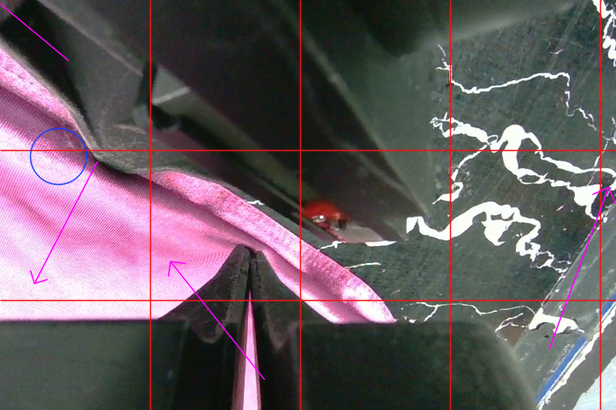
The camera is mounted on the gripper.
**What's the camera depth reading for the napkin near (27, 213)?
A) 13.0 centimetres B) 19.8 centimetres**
A) 13.0 centimetres

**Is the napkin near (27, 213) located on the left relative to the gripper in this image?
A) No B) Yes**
B) Yes

